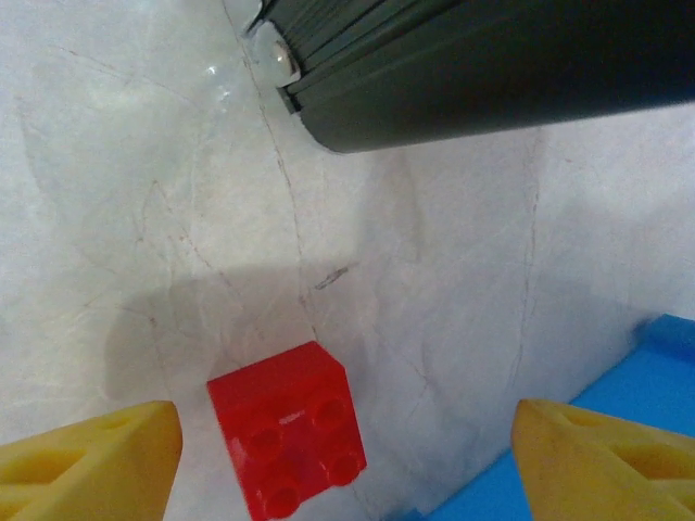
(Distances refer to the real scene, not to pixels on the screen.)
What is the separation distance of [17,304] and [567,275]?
0.170 m

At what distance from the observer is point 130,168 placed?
9.5 centimetres

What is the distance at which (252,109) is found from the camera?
0.104 meters

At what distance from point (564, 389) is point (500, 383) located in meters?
0.036

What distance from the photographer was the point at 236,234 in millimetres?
107

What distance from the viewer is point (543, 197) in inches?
5.88

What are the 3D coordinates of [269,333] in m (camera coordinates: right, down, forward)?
(-0.019, 0.019, 0.115)

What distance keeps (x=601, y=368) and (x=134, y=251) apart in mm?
183

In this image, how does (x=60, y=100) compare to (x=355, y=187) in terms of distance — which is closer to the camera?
(x=60, y=100)

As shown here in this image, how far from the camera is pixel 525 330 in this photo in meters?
0.155

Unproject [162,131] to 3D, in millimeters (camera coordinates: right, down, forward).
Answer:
(-41, -30, 97)

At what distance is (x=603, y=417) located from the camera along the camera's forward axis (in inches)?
3.08

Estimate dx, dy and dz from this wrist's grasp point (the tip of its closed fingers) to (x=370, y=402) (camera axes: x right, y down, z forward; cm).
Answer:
(0.8, 0.8, 3.9)

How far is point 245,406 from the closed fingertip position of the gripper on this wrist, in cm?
2.3

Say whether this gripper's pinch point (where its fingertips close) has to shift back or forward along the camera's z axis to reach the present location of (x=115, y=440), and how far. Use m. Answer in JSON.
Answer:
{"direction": "back", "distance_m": 0.021}

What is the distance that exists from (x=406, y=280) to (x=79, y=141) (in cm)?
9.2

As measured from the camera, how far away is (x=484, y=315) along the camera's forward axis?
5.75 inches

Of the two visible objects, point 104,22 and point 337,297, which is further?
point 337,297

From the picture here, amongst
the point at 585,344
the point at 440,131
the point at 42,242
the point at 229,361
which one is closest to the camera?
the point at 440,131

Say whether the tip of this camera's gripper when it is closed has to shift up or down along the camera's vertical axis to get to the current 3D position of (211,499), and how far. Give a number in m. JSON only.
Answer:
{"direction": "down", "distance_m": 0.030}

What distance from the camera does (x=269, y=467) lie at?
0.097 meters

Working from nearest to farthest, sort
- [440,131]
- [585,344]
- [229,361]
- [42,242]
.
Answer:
1. [440,131]
2. [42,242]
3. [229,361]
4. [585,344]

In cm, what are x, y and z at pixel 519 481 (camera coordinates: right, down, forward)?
(6.2, 7.7, 14.7)

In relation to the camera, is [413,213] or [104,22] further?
[413,213]

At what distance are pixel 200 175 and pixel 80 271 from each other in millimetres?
34

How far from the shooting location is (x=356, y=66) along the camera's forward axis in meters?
0.072

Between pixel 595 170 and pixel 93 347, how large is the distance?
173 mm
